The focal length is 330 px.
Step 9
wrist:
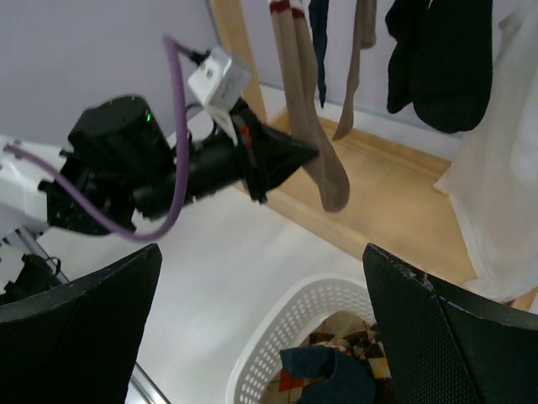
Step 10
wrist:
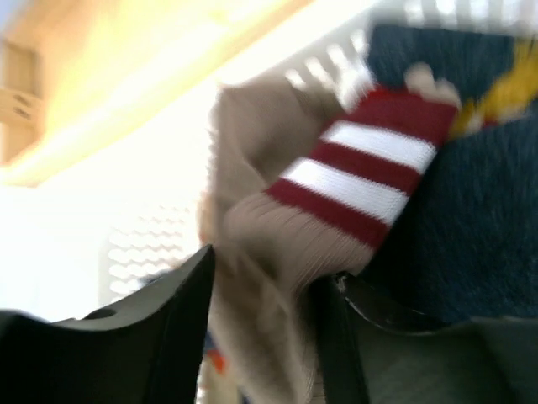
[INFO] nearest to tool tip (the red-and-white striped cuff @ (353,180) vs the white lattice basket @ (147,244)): red-and-white striped cuff
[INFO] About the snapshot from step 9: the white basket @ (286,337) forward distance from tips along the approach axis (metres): 0.073
